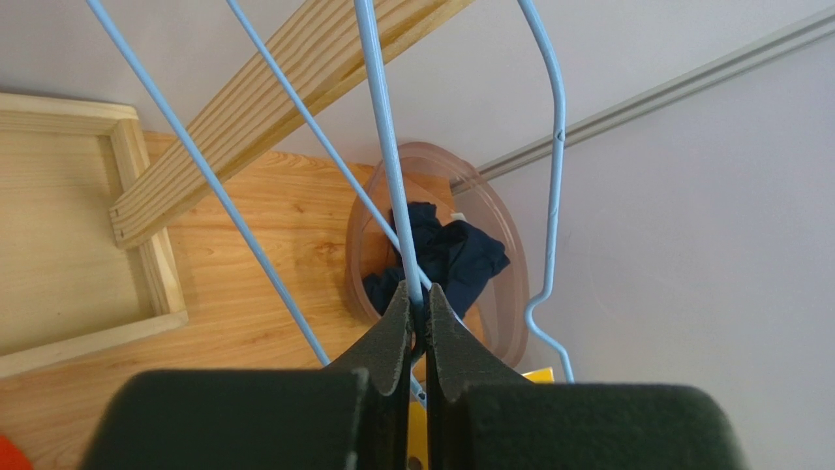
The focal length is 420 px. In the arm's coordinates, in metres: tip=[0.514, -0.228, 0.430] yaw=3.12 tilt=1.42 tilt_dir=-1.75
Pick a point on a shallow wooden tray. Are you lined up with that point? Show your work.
Shallow wooden tray: pixel (91, 294)
Spot straight below the gripper: (108, 392)
Error right in the picture ≈ -0.042 m
Error up in the picture ≈ 0.086 m
Picture right, in the arm's axes = (cos(yaw), sin(yaw)) = (cos(3.12), sin(3.12)) = (-1.000, 0.022)
Picture up, in the arm's axes = (-sin(yaw), cos(yaw)) = (-0.022, -1.000)
Move = error right × picture right + error up × picture up = -0.042 × (-1.000, 0.022) + 0.086 × (-0.022, -1.000) = (0.040, -0.087) m
New position = tip + move = (0.514, -0.228) + (0.040, -0.087) = (0.554, -0.315) m
Length of the move = √(0.040² + (-0.087)²) = 0.096 m
Lined up (within 0.02 m)? 0.096 ≥ 0.02, so no
